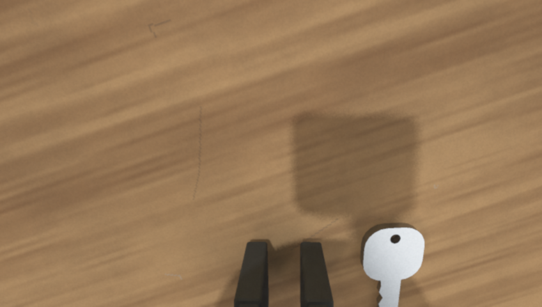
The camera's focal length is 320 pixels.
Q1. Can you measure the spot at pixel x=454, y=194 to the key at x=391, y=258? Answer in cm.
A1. Straight line: 3.4 cm.

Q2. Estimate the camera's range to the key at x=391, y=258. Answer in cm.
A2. Around 12.3 cm.

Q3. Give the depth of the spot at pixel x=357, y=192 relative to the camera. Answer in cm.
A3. I'd estimate 11.8 cm.

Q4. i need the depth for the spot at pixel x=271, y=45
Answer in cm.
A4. Depth: 10.2 cm.

